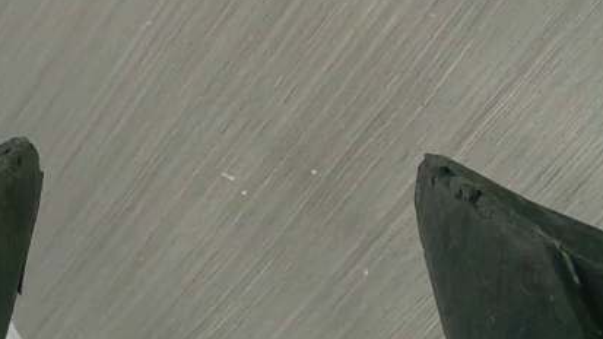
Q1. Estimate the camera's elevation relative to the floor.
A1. It's 0.401 meters up.

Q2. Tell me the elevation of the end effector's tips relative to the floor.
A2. The drop is 0.271 meters.

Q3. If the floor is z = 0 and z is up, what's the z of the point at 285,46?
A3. Its height is 0.000 meters.

